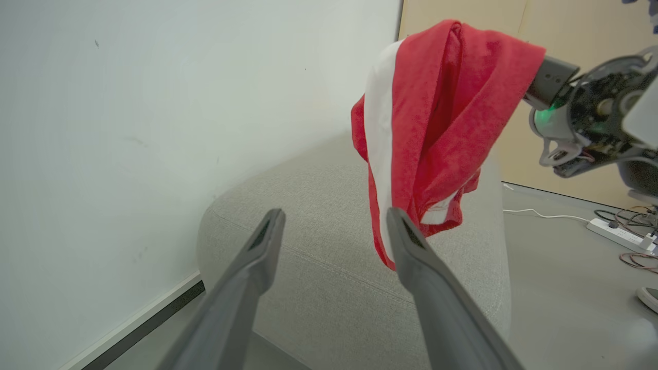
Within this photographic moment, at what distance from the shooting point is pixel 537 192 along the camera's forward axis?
1331mm

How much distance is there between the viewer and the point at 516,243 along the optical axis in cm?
96.8

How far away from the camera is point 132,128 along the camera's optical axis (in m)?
0.45

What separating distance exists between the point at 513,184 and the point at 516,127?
1.098 ft

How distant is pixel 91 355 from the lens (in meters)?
0.47

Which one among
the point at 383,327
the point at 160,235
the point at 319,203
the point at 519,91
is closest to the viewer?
the point at 519,91

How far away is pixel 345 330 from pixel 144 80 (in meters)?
0.54

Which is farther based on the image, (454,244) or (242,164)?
(242,164)

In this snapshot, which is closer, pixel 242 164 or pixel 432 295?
pixel 432 295

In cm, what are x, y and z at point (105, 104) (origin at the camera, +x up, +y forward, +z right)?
(15.1, 40.1, -37.2)

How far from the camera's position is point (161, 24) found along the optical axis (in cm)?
43.7

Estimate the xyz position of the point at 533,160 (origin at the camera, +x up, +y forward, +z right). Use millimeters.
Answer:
(182, 1278, 1070)

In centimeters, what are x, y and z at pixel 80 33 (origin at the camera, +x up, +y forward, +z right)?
(24.0, 34.8, -37.0)

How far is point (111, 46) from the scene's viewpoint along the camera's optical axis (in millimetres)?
385

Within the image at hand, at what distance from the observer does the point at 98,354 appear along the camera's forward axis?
1.572 ft

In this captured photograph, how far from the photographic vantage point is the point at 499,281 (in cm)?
35.4

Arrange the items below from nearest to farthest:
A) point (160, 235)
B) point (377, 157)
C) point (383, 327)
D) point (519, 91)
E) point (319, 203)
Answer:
point (519, 91) → point (377, 157) → point (383, 327) → point (319, 203) → point (160, 235)

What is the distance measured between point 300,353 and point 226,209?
0.29 meters

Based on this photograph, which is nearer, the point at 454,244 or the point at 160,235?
the point at 454,244

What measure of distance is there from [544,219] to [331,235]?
1.23m

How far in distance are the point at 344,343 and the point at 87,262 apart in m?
0.48

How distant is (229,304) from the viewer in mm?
65

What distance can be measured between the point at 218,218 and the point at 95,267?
25.1cm
